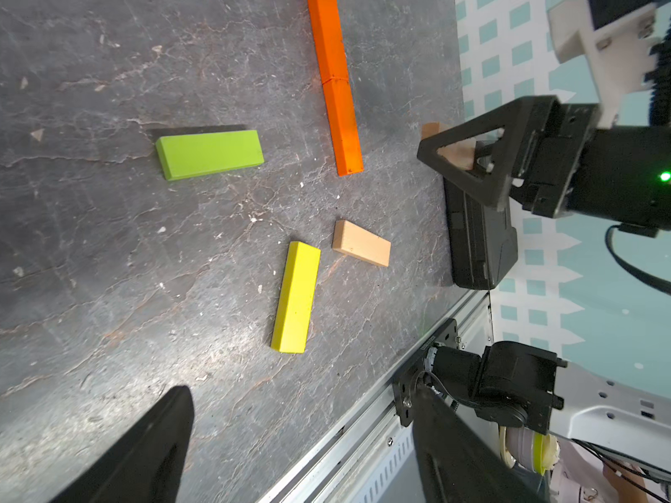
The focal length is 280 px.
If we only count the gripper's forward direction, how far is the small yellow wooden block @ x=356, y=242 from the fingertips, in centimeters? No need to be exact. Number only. 21
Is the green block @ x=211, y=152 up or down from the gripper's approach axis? up
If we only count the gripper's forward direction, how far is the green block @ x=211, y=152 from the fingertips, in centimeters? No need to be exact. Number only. 14
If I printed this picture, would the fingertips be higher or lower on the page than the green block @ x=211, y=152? lower
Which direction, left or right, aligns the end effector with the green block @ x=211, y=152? left
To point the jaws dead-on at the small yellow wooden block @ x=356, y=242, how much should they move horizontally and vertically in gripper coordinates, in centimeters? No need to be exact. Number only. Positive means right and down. (+6, +5)
